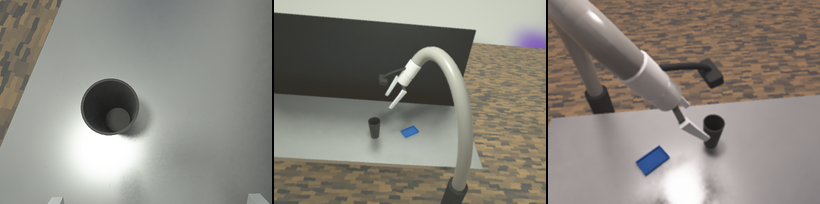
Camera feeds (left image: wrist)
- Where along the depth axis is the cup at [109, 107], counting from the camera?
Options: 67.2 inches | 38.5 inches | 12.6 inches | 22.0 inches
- 12.6 inches
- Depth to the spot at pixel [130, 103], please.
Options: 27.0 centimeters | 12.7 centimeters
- 27.0 centimeters
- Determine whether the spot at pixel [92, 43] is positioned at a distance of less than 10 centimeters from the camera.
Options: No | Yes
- No
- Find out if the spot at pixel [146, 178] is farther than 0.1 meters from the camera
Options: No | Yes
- Yes
